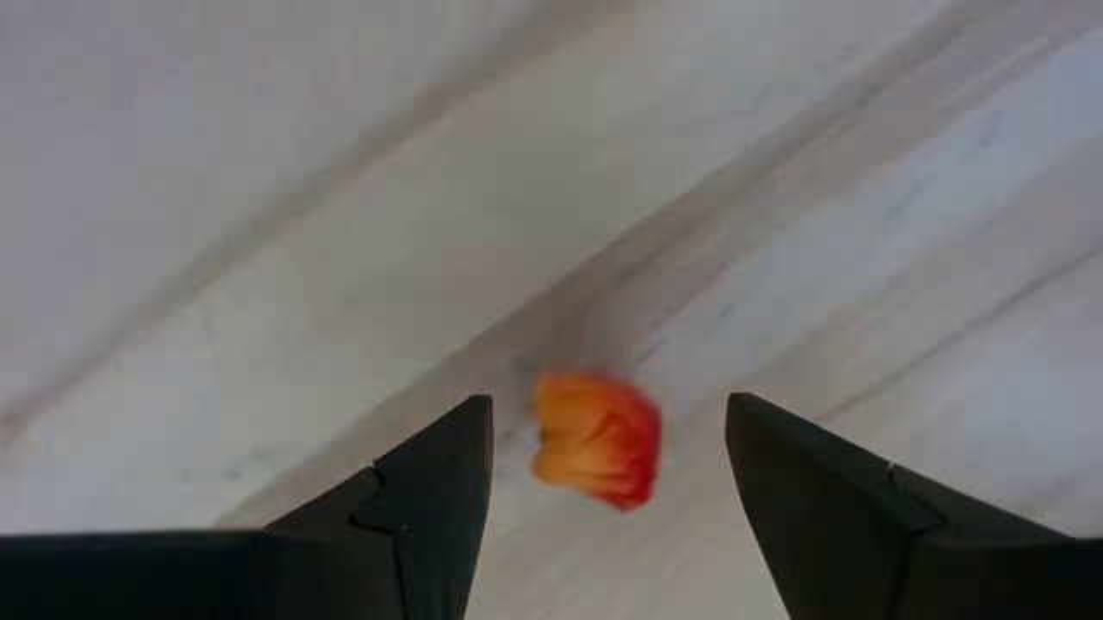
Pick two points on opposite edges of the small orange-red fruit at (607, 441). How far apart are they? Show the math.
True span ≈ 2.6 cm
Opposite edges: (540, 440), (661, 442)
Apparent span = √((661 - 540)² + (442 - 440)²) = 121 px
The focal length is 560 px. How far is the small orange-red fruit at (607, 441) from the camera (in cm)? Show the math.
Distance = focal length · true span / apparent span = 560 · 2.6 / 121 = 12.0 cm
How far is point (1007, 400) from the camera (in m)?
0.15
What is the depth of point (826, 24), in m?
0.12
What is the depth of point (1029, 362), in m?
0.15
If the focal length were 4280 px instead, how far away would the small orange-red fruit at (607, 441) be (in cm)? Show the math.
Distance = focal length · true span / apparent span = 4280 · 2.6 / 121 = 92.0 cm
